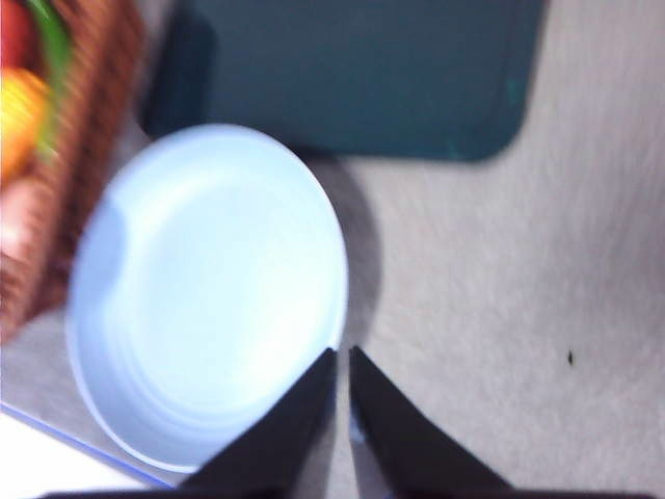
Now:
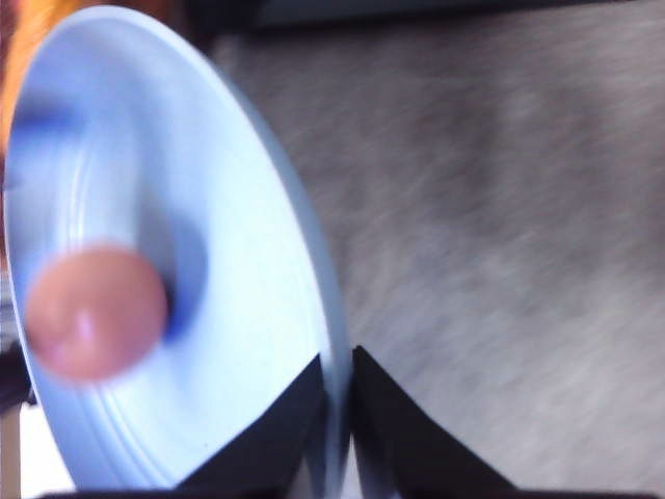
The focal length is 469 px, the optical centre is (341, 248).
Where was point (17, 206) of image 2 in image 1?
out of view
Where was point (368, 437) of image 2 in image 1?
on the gripper
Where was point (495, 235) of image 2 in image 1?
[370, 295]
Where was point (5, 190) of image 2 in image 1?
out of view
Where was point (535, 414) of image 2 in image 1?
hidden
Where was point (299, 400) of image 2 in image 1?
on the gripper
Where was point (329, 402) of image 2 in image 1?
on the gripper
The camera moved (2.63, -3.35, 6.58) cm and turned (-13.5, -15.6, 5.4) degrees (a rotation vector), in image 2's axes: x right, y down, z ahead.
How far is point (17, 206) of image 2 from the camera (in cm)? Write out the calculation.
Match in image 1: out of view, so can't triangulate
Estimated depth ≈ 20.0 cm
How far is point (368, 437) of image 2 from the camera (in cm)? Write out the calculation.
Match in image 1: it moves with the camera, so can't triangulate
Estimated depth ≈ 8.8 cm
